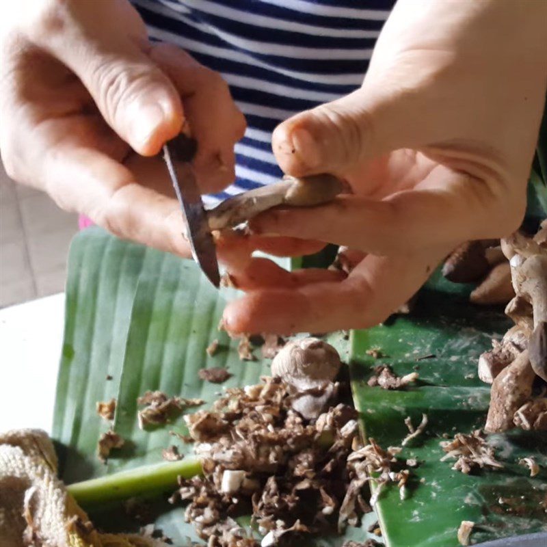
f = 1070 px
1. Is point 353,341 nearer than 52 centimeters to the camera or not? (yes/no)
No
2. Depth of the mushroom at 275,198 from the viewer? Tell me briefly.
I'd say 45.6 centimeters.
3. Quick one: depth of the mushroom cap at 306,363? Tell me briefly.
Approximately 64.2 centimeters.
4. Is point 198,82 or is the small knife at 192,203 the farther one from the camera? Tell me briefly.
point 198,82
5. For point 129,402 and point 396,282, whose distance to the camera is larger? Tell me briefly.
Point 129,402 is the more distant one.
